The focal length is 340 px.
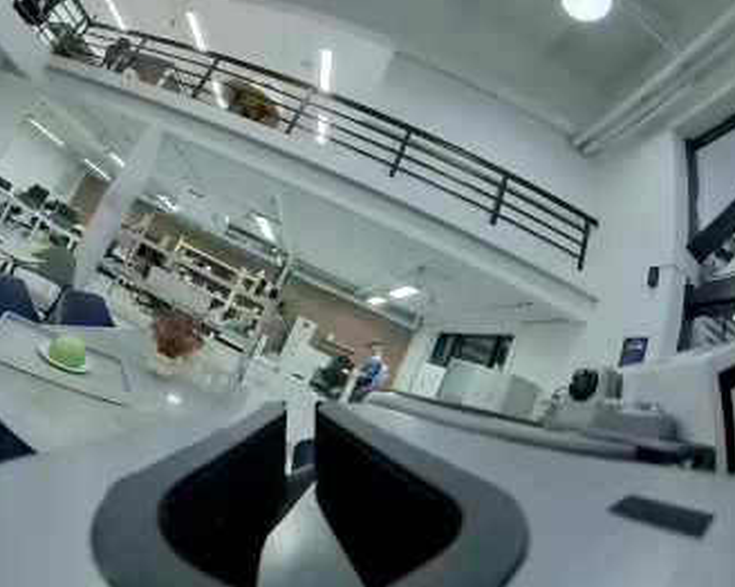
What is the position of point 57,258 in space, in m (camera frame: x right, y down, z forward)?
(-2.226, -0.193, 1.842)

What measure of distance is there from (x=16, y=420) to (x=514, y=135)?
5.471 m

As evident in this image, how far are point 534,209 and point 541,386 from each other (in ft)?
7.371

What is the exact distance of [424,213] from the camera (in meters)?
3.558

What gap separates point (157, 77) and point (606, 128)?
247.55 inches

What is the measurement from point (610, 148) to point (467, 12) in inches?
114.73

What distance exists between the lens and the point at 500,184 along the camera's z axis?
4.150m

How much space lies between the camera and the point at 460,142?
4.284 metres

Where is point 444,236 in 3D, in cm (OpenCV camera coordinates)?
(83.6, -59.9, 365.0)

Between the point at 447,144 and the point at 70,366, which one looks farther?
the point at 447,144

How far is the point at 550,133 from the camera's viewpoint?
461.2 cm

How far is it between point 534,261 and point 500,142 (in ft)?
5.910

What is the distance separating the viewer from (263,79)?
13.501 feet

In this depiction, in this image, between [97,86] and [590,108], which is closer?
[97,86]

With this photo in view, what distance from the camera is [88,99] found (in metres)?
3.098

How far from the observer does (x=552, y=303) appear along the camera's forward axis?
3.875 meters

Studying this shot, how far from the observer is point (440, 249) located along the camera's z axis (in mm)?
3637

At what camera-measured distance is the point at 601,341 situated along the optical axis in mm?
3649

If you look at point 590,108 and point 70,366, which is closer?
point 70,366

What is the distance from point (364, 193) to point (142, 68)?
147.98 inches

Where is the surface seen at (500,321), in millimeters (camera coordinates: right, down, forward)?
(2250, 492, 5792)
